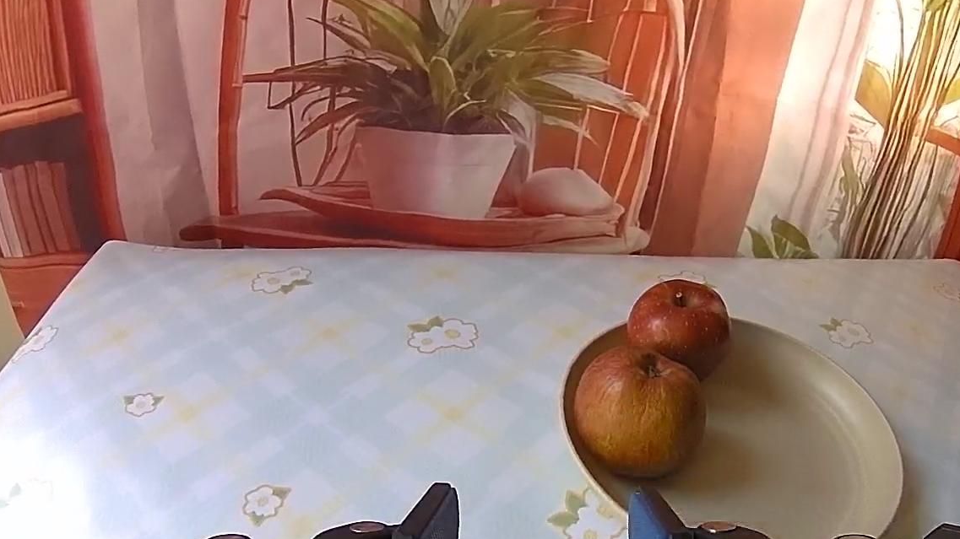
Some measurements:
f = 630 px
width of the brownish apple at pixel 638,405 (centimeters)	7
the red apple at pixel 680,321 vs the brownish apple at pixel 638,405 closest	brownish apple
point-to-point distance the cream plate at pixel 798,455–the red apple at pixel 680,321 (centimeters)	10
